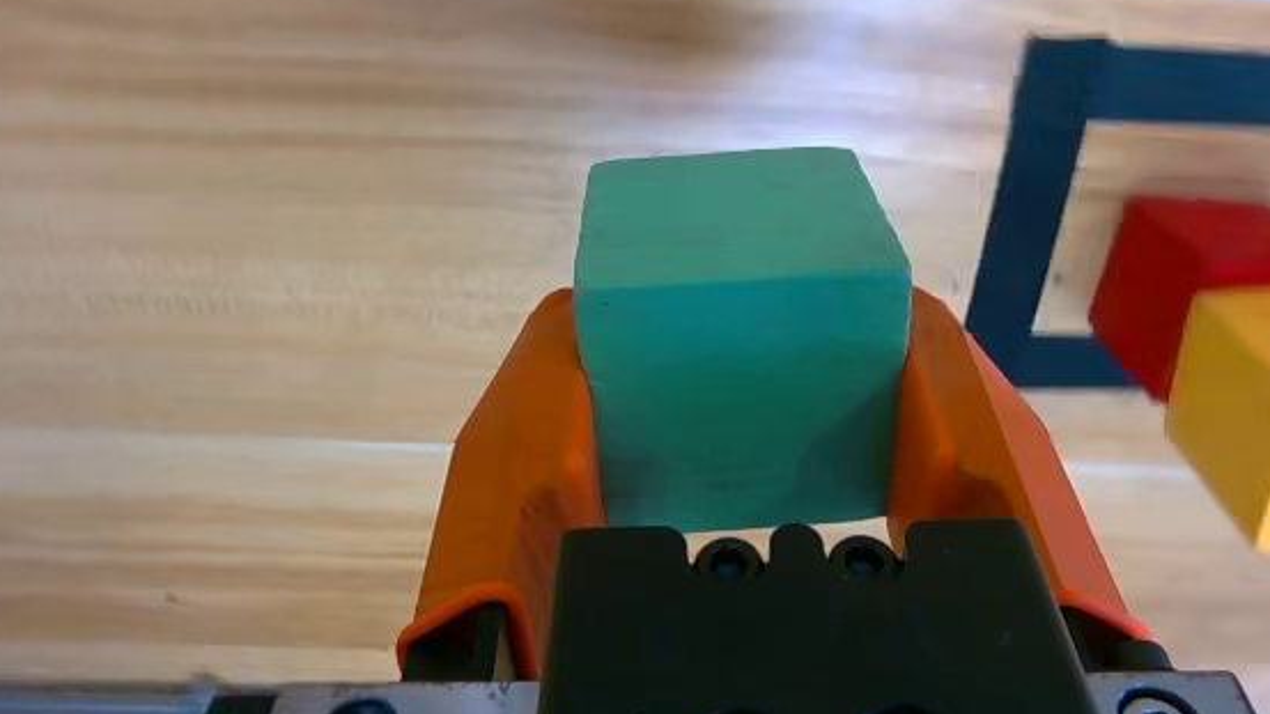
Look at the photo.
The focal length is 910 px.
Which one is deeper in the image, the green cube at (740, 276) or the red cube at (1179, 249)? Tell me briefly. That's the red cube.
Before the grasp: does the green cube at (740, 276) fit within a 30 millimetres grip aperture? No.
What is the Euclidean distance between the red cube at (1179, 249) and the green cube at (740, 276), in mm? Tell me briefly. Roughly 154 millimetres in a straight line.
